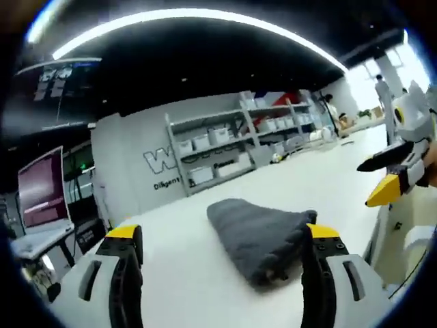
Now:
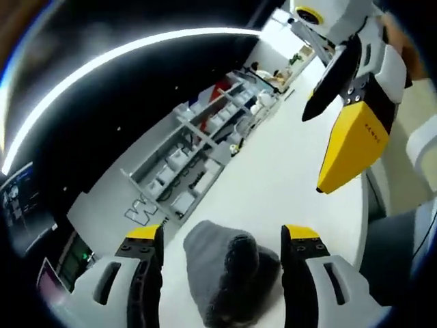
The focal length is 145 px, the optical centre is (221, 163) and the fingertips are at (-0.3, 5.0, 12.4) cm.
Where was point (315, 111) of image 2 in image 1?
[367, 168]
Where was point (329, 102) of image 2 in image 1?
[378, 168]
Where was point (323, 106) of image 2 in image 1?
[373, 168]
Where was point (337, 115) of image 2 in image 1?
[385, 175]
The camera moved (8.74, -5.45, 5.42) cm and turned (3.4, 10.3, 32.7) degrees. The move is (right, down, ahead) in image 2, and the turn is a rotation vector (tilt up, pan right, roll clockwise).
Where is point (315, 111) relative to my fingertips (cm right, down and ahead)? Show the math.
Match in image 1: (367, 168)
Lens distortion: too large to triangulate
Estimated depth ≈ 15.4 cm
Right of the camera ≈ 12.4 cm
Down from the camera ≈ -6.9 cm
Offset = (right, down, depth) - fingertips = (12.4, -6.9, 15.4) - (-0.3, 5.0, 12.4) = (12.7, -11.9, 3.0) cm
Between the fingers? no
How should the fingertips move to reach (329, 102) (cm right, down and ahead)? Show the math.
Match in image 1: (378, 168)
Lens distortion: too large to triangulate
Estimated depth ≈ 13.2 cm
Right of the camera ≈ 13.6 cm
Down from the camera ≈ -7.6 cm
Offset = (right, down, depth) - fingertips = (13.6, -7.6, 13.2) - (-0.3, 5.0, 12.4) = (13.9, -12.6, 0.8) cm
Between the fingers? no
